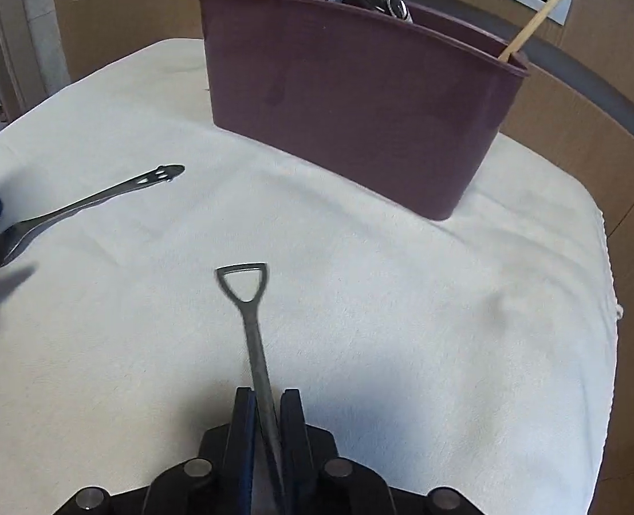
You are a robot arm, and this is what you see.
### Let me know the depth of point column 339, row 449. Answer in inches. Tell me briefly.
I'd estimate 4.5 inches.

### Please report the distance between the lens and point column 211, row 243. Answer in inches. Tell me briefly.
Around 6.5 inches.

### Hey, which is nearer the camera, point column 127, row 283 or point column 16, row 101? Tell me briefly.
It looks like point column 127, row 283 is nearer.

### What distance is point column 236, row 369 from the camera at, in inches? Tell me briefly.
Roughly 5.0 inches from the viewpoint.

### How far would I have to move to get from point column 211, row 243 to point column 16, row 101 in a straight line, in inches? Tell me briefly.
The distance is about 27.4 inches.

